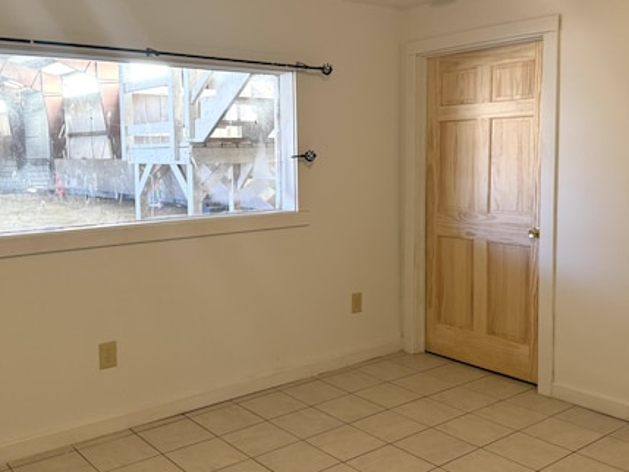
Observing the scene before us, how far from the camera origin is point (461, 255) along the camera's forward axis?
12.9 feet

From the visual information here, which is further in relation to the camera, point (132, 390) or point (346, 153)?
point (346, 153)

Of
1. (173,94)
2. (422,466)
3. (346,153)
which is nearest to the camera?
(422,466)

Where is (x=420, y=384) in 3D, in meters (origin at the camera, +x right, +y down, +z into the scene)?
(0.58, 0.82, 3.63)

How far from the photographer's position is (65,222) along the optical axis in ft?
9.47

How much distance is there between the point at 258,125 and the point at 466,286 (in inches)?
62.4

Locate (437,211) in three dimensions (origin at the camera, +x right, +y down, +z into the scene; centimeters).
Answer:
(77, -15, 402)

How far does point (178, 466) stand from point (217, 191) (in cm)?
140

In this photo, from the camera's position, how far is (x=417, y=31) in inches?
153

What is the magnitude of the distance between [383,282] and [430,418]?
3.69 feet

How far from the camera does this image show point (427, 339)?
165 inches

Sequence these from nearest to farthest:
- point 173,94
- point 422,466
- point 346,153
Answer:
point 422,466, point 173,94, point 346,153

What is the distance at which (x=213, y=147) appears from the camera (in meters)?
3.39

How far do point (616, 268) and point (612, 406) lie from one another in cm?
68

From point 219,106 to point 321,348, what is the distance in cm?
154

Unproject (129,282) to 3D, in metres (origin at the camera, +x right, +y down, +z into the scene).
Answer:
(-0.88, 0.22, 3.03)

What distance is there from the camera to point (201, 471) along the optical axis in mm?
2661

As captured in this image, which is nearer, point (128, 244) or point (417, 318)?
point (128, 244)

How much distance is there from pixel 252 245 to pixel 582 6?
2048 millimetres

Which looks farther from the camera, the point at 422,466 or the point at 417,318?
the point at 417,318

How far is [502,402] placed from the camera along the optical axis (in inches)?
133

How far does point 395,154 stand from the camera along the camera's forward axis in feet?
13.4

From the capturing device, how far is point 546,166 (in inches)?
131
